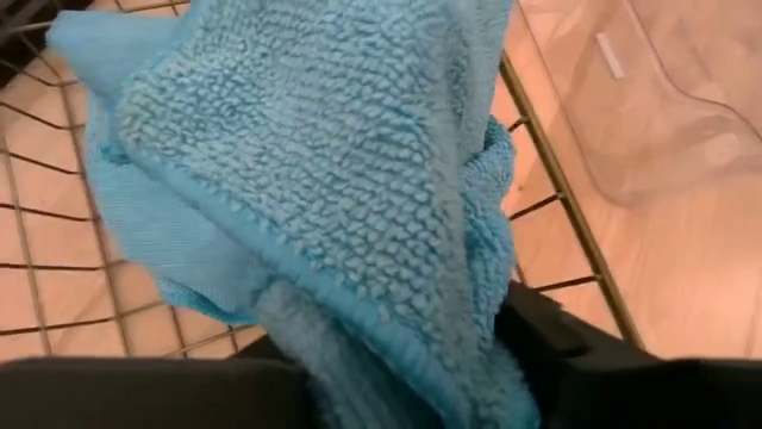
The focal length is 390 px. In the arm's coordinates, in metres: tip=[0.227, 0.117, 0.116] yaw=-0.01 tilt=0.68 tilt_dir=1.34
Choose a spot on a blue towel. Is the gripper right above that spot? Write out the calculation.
Blue towel: at (300, 149)
Spot straight below the gripper: (419, 285)
Gap right in the picture ≈ -0.033 m
Gap up in the picture ≈ 0.023 m
Picture right, in the arm's axes = (cos(yaw), sin(yaw)) = (cos(-0.01), sin(-0.01)) = (1.000, -0.010)
Picture up, in the arm's axes = (-sin(yaw), cos(yaw)) = (0.010, 1.000)
Move = gap right × picture right + gap up × picture up = -0.033 × (1.000, -0.010) + 0.023 × (0.010, 1.000) = (-0.033, 0.023) m
Goal = tip + move = (0.227, 0.117) + (-0.033, 0.023) = (0.194, 0.140) m
Length of the move = √((-0.033)² + 0.023²) = 0.040 m
Lined up (within 0.02 m)? 0.040 ≥ 0.02, so no
